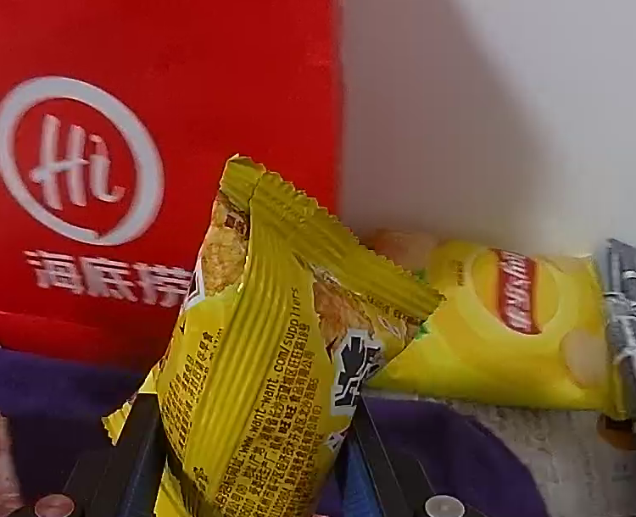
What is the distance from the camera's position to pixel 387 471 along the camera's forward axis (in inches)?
3.40

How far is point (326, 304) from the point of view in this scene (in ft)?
0.299

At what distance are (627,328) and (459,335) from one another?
4.10 inches

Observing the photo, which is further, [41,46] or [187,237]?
[187,237]

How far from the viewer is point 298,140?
184 millimetres

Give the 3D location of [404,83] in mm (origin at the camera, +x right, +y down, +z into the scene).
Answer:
(51, -100, 286)

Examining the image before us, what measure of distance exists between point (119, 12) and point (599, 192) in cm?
31.2

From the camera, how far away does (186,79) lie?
17.3cm

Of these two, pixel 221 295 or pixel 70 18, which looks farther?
pixel 70 18

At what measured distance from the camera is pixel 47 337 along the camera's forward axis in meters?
0.282

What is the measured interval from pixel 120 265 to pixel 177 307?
0.034 m

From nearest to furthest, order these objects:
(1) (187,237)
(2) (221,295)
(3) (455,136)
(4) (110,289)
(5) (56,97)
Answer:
(2) (221,295) → (5) (56,97) → (1) (187,237) → (4) (110,289) → (3) (455,136)

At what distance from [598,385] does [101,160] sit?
291mm

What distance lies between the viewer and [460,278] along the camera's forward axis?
0.304 metres

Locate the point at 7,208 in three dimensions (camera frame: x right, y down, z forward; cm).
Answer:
(-15.0, -2.6, 22.2)

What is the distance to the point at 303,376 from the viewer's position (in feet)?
0.289

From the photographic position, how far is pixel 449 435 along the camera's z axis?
242mm

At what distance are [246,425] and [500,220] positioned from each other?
0.297 metres

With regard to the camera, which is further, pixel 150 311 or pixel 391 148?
pixel 391 148

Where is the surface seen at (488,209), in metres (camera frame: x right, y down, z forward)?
(0.115, -0.033, 0.340)

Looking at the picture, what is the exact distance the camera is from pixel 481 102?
0.289 metres

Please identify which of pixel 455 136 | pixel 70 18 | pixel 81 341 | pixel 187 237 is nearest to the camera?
pixel 70 18

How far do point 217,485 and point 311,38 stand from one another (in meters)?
0.133
